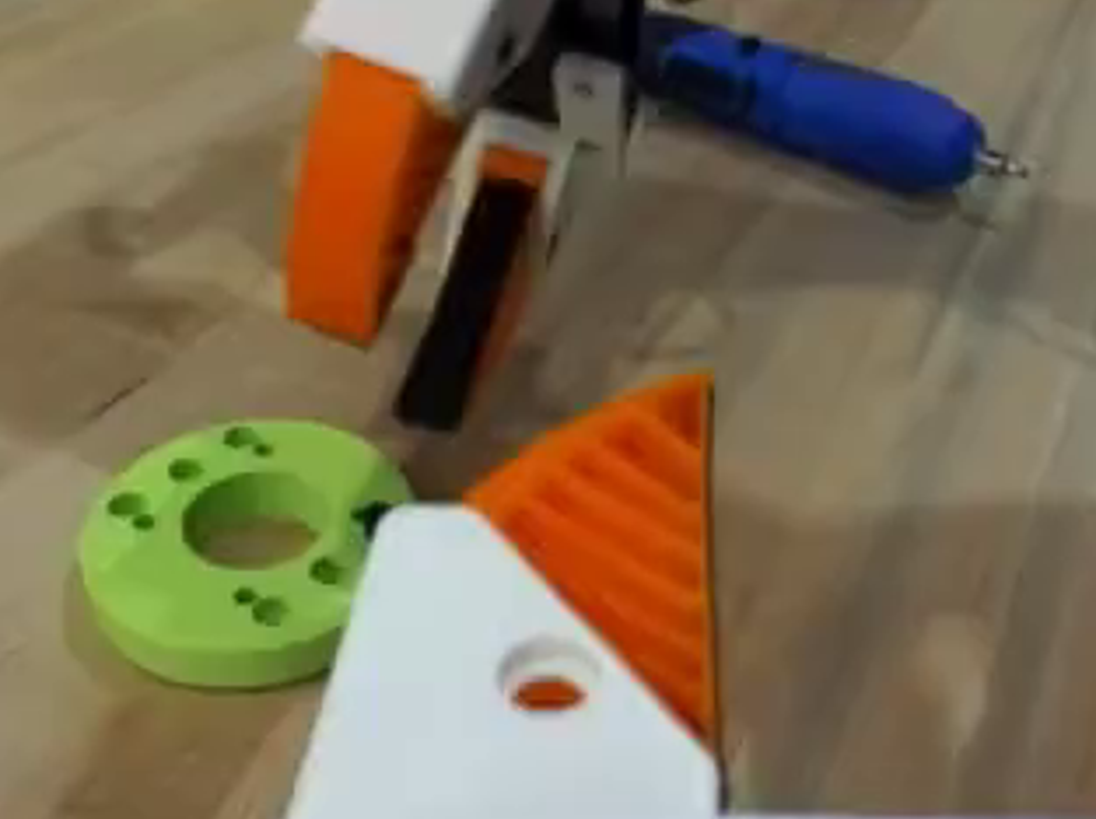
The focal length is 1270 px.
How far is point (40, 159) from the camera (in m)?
0.517
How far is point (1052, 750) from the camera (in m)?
0.352
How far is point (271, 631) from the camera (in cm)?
32.3
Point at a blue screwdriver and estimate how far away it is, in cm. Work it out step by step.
Location: (859, 120)
Opposite edges: (815, 161), (847, 65)
Size in pixels = √((847 − 815)² + (161 − 65)²) = 101 px
Actual size ≈ 4.6 cm
Depth = focal length × actual size / size in pixels = 1270 × 4.6 / 101 = 57.8 cm
